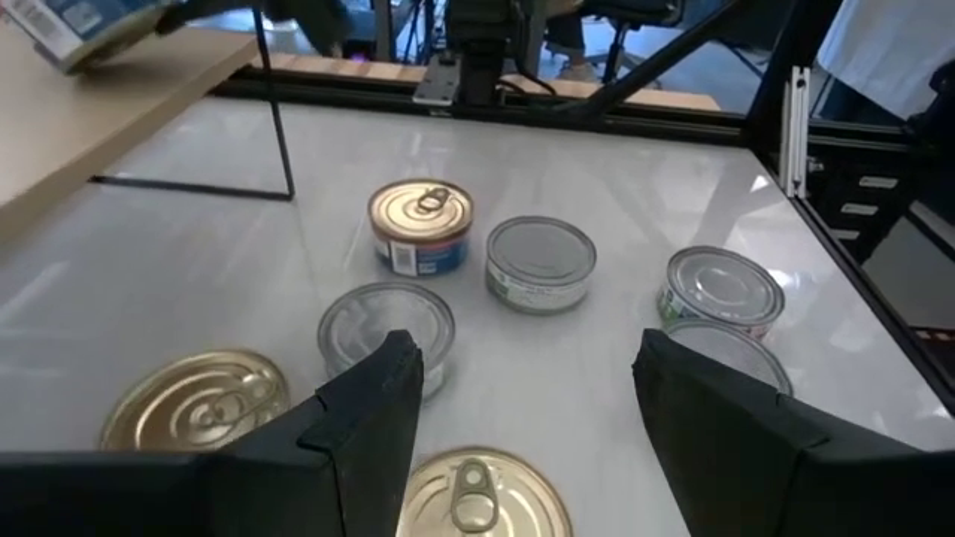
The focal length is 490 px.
the table tins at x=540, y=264 side relative to gripper (left/right): right
tool tip to the table tins along axis: 253 mm
